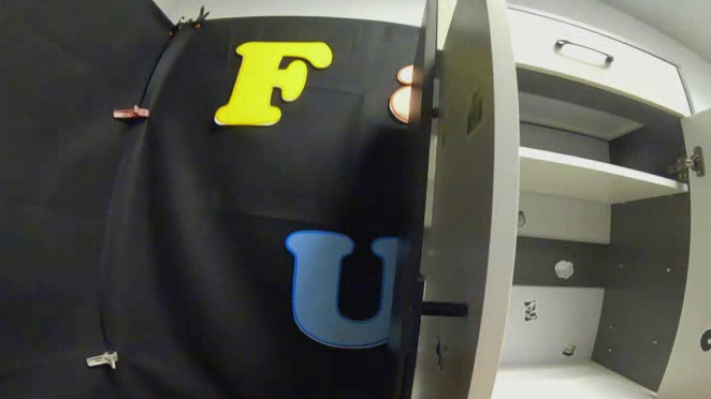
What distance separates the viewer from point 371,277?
1.453 feet

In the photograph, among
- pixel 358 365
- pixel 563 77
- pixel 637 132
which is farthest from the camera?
pixel 358 365

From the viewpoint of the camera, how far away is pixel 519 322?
0.370 meters

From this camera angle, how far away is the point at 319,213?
0.453 m

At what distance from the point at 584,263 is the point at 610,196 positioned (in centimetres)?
10.8

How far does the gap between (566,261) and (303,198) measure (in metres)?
0.359

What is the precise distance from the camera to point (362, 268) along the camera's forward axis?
444 millimetres

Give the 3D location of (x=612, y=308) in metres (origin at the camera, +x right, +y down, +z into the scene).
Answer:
(0.334, 0.149, 0.333)

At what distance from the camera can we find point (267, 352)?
423 mm

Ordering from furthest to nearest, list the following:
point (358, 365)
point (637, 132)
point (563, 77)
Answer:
point (358, 365) → point (637, 132) → point (563, 77)

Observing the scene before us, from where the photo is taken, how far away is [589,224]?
37.7 cm

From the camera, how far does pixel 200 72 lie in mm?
473

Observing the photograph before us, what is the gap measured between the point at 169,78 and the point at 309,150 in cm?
28.1

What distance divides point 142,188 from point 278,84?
0.260 metres

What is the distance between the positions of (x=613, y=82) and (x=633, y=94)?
2.5 cm

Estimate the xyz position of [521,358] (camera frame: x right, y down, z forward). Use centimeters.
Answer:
(21.5, 23.0, 36.2)

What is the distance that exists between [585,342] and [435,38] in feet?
1.510

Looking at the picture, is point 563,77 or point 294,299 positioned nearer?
point 563,77

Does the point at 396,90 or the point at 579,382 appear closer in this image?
the point at 579,382

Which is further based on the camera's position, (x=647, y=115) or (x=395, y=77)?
(x=395, y=77)

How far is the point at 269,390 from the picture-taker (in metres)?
0.414

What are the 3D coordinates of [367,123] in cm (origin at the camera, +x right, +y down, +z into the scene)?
(1.6, -12.3, 47.9)

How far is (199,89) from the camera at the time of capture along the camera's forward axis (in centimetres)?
46.8
